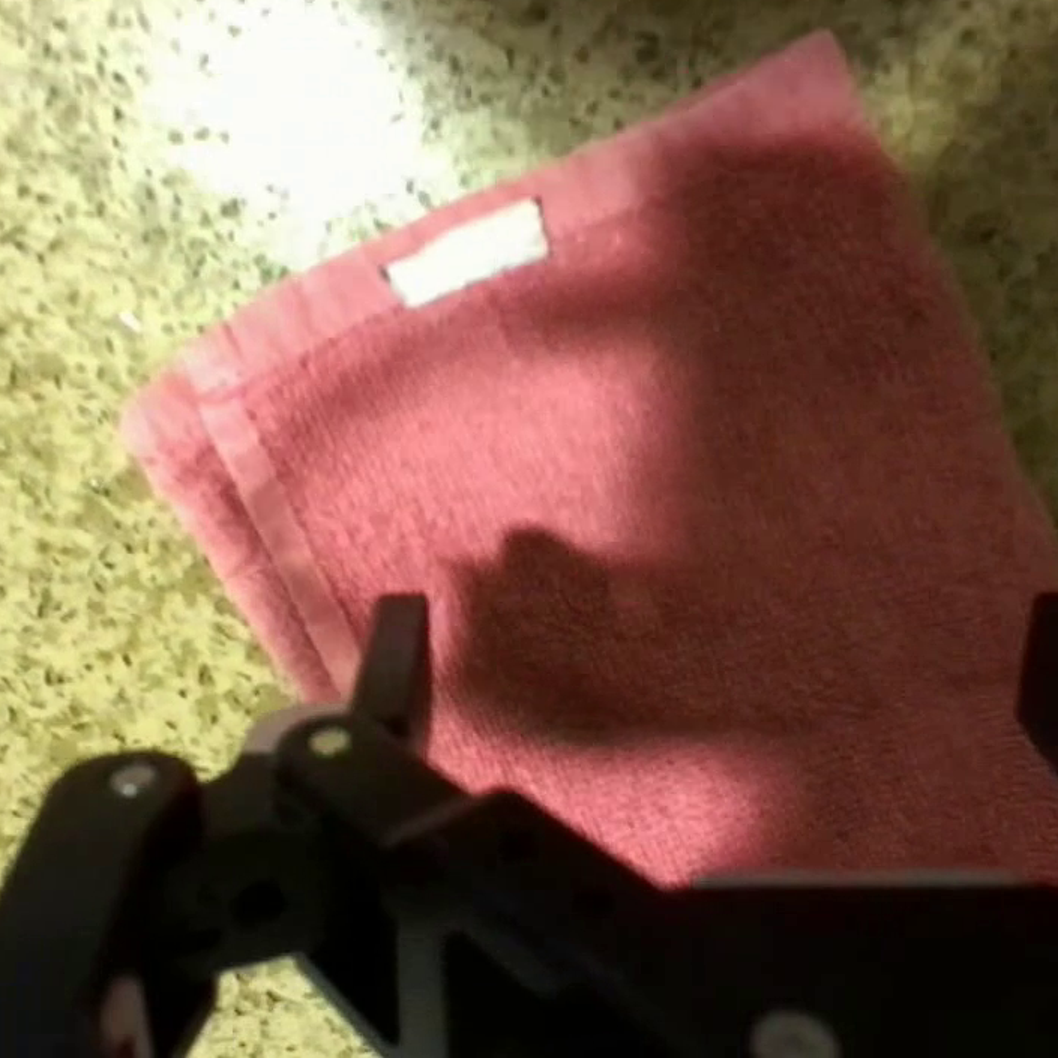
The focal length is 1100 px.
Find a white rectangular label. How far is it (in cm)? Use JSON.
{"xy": [470, 254], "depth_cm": 20.2}
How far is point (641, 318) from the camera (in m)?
0.207
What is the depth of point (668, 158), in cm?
20.0
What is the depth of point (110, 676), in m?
0.236
